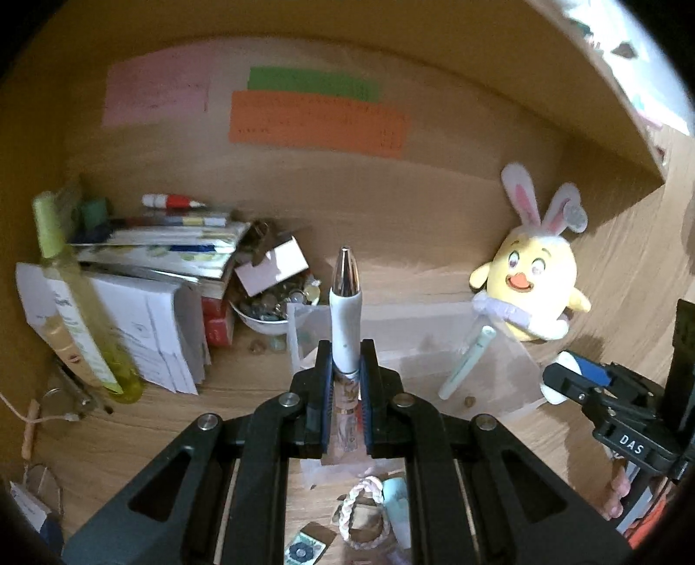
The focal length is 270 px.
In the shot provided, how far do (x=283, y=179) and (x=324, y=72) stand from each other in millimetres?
135

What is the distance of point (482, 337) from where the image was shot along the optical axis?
0.217 m

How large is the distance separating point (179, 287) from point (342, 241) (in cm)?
22.4

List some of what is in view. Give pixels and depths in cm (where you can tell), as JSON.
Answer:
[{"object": "small bowl", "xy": [261, 313], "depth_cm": 26.9}, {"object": "clear plastic bin", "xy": [500, 374]}, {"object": "yellow-green bottle", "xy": [74, 304]}, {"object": "white pen", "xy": [345, 313], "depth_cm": 9.1}]

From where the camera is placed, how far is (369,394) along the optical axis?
0.079m

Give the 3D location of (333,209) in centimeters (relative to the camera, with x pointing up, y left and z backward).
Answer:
(9.0, 1.7, -32.5)

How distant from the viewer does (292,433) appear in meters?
0.065

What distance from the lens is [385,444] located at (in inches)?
2.41

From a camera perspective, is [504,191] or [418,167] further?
[504,191]

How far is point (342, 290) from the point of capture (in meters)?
0.086

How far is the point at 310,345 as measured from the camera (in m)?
0.288

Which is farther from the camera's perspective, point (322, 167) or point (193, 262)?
point (322, 167)

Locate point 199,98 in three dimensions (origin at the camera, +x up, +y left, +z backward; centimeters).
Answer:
(19.9, 16.1, -20.5)

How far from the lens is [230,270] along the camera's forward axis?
0.256m

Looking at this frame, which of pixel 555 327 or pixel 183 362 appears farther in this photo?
pixel 555 327

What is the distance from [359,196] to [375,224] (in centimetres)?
4.7

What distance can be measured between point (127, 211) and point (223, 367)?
235 millimetres

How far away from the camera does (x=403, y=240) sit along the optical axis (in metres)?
0.374
